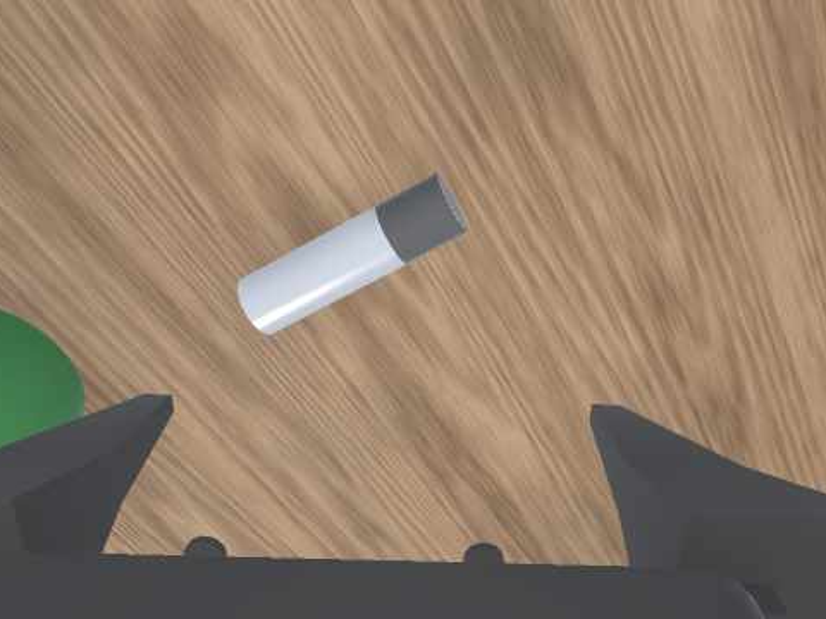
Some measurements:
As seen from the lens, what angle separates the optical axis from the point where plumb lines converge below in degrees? approx. 30 degrees
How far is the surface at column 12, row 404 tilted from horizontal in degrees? approx. 82 degrees
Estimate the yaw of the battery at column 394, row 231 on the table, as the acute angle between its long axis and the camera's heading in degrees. approx. 63 degrees
